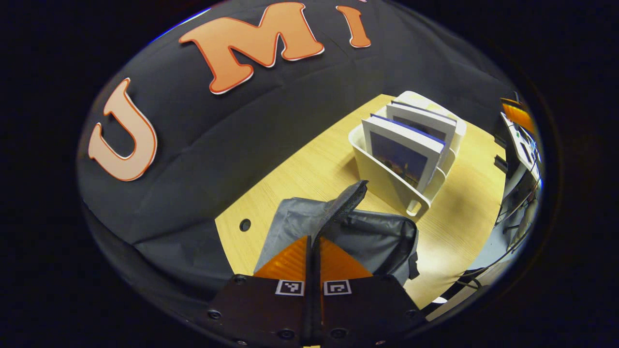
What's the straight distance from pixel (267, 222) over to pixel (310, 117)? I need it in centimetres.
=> Approximately 45.6 centimetres
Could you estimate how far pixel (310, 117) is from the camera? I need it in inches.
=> Approximately 21.5 inches
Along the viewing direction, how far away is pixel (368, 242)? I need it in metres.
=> Approximately 0.307 metres
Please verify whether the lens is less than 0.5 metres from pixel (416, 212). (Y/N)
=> Y
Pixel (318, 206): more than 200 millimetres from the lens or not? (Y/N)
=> Y
